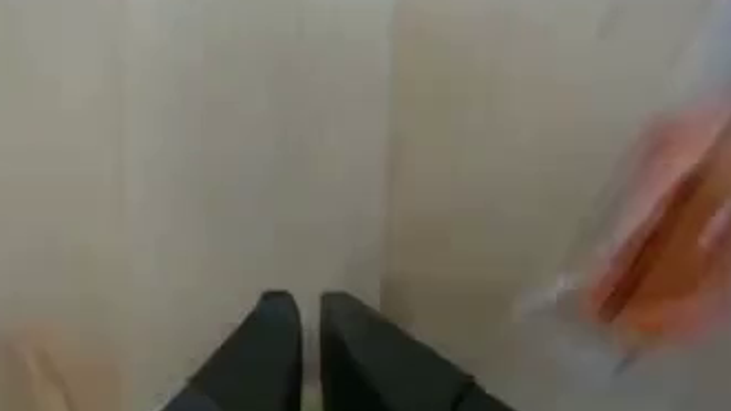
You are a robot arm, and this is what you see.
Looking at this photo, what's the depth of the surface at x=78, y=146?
I'd say 11.2cm.
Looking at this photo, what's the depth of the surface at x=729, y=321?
I'd say 12.0cm.
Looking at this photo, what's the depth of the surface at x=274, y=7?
I'd say 11.0cm.
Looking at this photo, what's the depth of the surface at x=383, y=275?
I'd say 11.7cm.
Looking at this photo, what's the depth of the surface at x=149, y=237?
I'd say 11.5cm.
